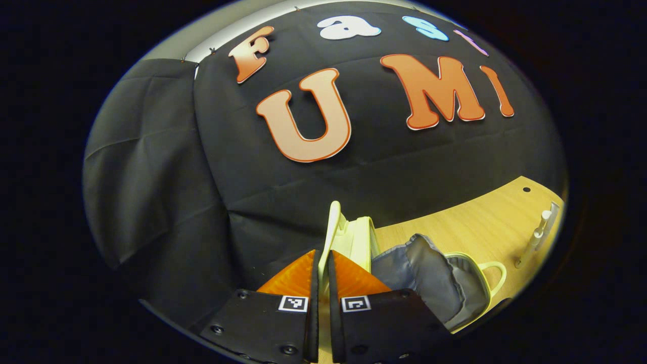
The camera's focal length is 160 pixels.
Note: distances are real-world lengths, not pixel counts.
The Euclidean distance from the spot at pixel (x=193, y=252) to the spot at pixel (x=455, y=183) measures 118.8 cm.
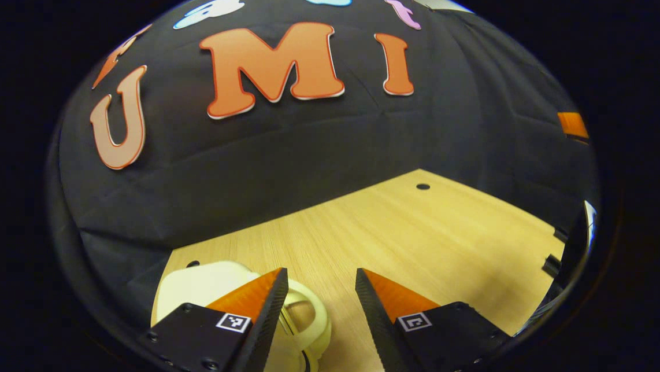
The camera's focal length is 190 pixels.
The Euclidean distance from the spot at pixel (x=251, y=167) to the spot at pixel (x=381, y=150) measures 46.8 cm.
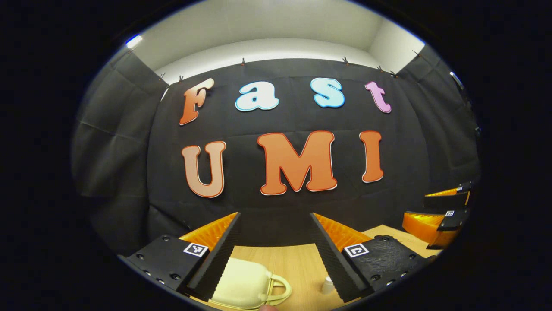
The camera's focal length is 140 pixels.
The Euclidean distance from the spot at pixel (x=377, y=191) to the spot at pixel (x=276, y=215) measures 50.2 cm.
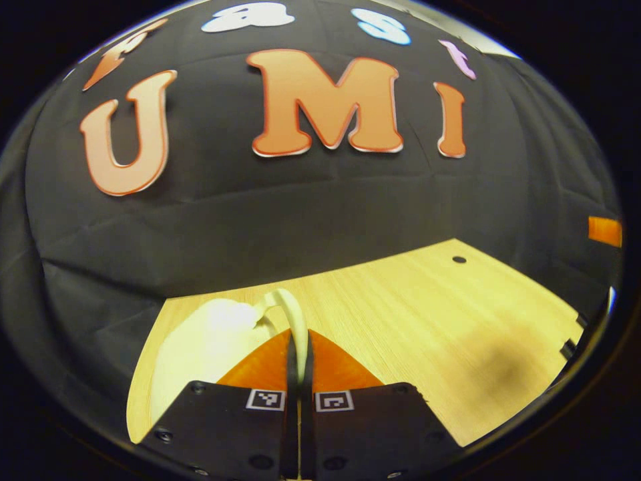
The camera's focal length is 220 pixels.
The Euclidean distance from the spot at pixel (x=169, y=314) to the spot at pixel (x=415, y=151) measures 94.3 cm.
